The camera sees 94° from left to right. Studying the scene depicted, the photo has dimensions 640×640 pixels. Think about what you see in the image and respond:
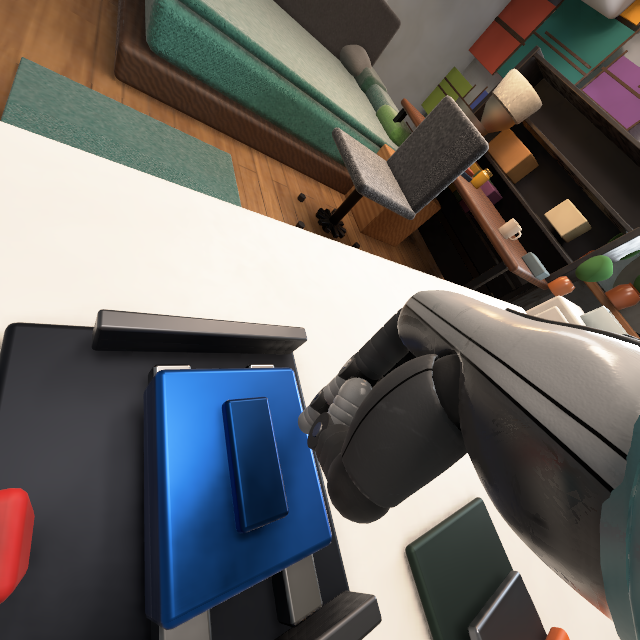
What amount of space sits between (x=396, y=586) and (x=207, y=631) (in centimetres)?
20.0

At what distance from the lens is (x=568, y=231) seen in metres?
2.061

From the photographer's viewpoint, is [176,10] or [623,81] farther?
[623,81]

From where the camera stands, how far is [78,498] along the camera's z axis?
17.3 centimetres

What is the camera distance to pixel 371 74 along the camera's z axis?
8.902 ft

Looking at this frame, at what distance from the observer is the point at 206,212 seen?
37.9cm

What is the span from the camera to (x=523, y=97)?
2.019m

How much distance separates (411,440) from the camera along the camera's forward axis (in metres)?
0.079

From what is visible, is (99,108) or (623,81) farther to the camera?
(623,81)

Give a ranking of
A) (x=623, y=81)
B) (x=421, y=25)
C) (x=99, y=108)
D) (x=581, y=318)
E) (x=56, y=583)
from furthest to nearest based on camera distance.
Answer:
(x=421, y=25), (x=623, y=81), (x=581, y=318), (x=99, y=108), (x=56, y=583)

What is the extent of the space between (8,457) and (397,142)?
9.473 feet

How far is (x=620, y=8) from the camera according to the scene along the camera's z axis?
7.011 feet

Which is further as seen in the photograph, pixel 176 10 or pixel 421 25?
pixel 421 25

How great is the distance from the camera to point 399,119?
242.1cm

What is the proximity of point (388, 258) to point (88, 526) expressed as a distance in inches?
99.04

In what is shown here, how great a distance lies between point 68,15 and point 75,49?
0.297 m

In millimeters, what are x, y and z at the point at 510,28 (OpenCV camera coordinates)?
(1816, -2779, 2849)

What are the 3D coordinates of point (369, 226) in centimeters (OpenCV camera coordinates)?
(39.0, -73.7, 235.6)

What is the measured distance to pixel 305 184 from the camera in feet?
7.355

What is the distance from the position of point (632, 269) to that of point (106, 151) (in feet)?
10.291

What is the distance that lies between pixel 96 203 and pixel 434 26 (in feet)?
13.135

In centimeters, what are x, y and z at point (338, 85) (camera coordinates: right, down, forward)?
(14.1, -178.8, 227.9)

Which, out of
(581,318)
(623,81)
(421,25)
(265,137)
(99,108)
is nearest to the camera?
(99,108)
